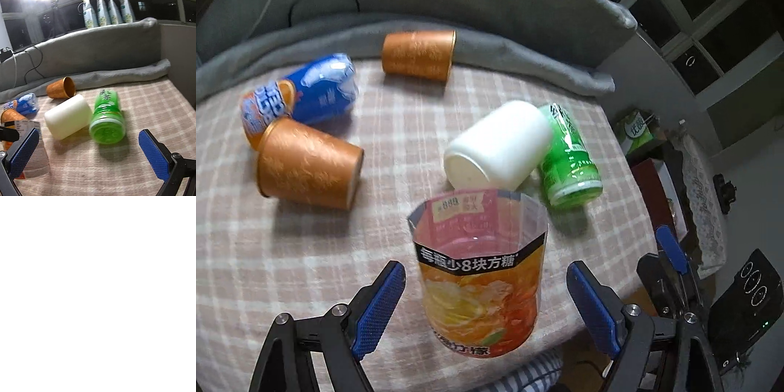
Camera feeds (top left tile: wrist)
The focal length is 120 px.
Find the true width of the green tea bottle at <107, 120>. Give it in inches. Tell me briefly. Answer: The green tea bottle at <107, 120> measures 2 inches across.
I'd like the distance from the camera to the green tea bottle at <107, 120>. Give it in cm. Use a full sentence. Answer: Looking through the camera, the green tea bottle at <107, 120> is about 18 centimeters away.
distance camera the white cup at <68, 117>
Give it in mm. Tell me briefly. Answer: The depth of the white cup at <68, 117> is 223 millimeters.
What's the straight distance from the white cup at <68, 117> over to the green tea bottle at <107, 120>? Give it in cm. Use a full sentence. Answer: The Euclidean distance from the white cup at <68, 117> to the green tea bottle at <107, 120> measures 8 centimeters.
